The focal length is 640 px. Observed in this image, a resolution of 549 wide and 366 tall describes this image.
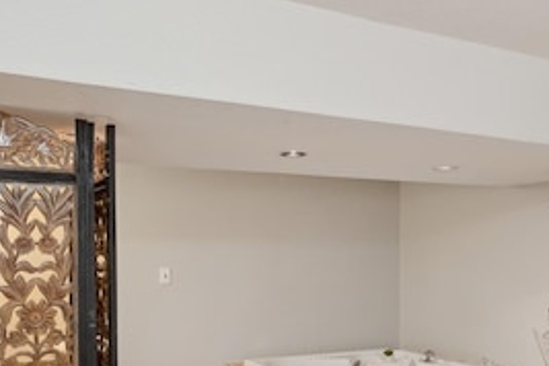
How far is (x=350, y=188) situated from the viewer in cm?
560

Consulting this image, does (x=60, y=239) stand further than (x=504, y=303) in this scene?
No

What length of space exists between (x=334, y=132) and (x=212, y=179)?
8.92ft

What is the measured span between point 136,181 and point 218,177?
62 centimetres

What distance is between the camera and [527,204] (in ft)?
14.0

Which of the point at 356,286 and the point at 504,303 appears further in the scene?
the point at 356,286

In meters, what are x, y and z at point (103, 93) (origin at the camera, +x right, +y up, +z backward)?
(-0.49, 0.25, -2.01)

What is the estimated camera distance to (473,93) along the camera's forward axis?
2.50 metres

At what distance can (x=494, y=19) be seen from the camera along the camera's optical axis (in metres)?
2.19

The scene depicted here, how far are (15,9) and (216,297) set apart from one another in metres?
3.53

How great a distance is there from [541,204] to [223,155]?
7.48 ft

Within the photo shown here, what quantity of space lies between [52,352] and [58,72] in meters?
0.96

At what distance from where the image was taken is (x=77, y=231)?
2.30m

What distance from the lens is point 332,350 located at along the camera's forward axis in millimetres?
5380

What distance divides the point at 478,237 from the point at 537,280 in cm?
69

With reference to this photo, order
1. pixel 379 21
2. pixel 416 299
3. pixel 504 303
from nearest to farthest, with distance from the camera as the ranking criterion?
pixel 379 21 → pixel 504 303 → pixel 416 299

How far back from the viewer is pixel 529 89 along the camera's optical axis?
2620 millimetres

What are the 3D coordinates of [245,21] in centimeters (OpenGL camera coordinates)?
(-8, 48, -207)

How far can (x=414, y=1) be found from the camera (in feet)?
6.78

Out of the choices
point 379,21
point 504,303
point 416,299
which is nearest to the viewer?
point 379,21

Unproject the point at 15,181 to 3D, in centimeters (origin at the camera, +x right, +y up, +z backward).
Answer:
(-84, -1, -224)

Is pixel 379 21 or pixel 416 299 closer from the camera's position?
pixel 379 21

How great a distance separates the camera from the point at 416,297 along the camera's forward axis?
546cm
